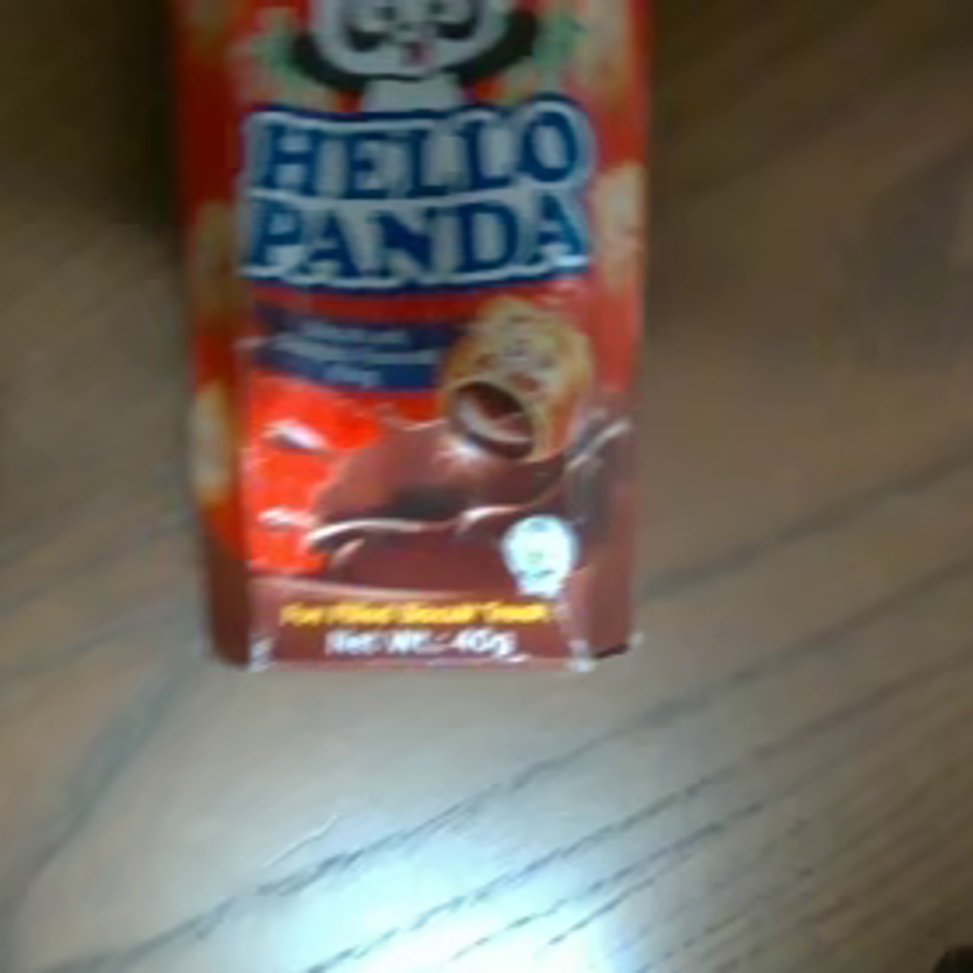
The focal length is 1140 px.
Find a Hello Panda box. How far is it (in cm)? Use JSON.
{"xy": [414, 127], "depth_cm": 17.1}
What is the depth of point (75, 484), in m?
0.225
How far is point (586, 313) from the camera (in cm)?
17.6
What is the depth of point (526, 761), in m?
0.233
